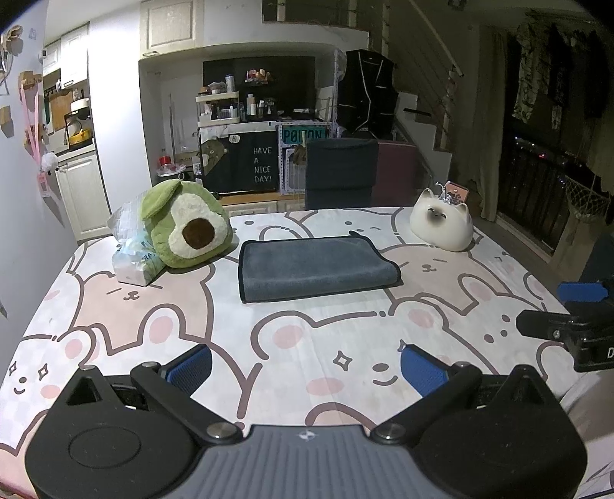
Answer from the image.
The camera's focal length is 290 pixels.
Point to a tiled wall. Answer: not in the image
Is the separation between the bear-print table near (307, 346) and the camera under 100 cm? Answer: yes
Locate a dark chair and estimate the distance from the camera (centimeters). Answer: (339, 173), 134.7 cm
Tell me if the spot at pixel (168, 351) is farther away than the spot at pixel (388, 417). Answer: yes
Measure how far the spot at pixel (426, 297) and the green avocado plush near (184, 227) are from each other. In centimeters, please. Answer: 48.8
